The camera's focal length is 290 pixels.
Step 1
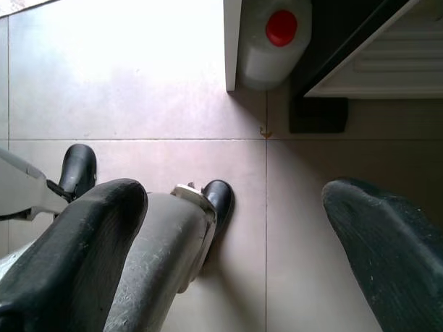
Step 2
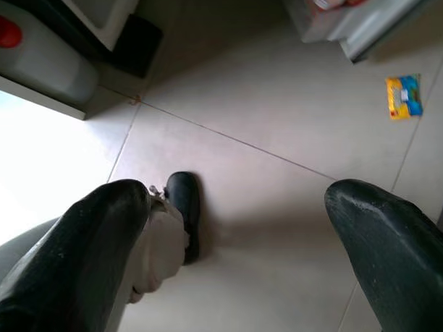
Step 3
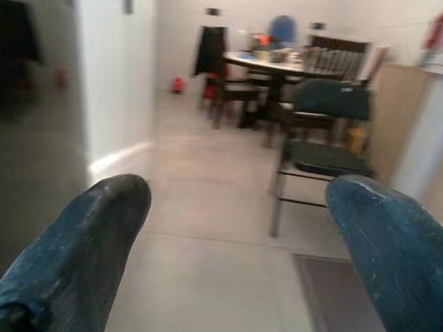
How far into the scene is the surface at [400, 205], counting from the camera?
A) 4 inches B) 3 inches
B)
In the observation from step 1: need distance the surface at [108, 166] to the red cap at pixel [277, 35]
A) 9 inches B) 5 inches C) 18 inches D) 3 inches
C)
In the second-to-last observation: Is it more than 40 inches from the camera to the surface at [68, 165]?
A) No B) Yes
A)
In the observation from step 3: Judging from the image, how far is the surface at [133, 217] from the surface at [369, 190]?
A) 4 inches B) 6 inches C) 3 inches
C)
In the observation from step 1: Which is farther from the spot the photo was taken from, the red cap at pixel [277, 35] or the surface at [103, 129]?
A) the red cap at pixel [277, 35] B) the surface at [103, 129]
B)
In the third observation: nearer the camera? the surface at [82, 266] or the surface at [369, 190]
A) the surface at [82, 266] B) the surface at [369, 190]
A)
